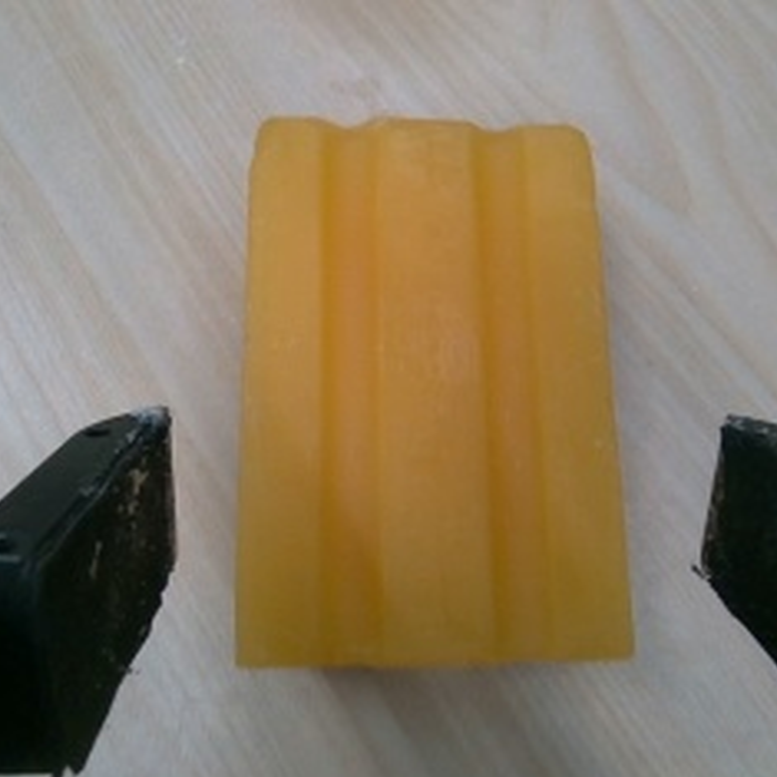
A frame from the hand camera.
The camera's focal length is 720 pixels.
The ribbed orange-yellow soap bar seen at (431, 504) measures 6.8 cm across.
End to end, the ribbed orange-yellow soap bar seen at (431, 504) spans about 10.2 cm.
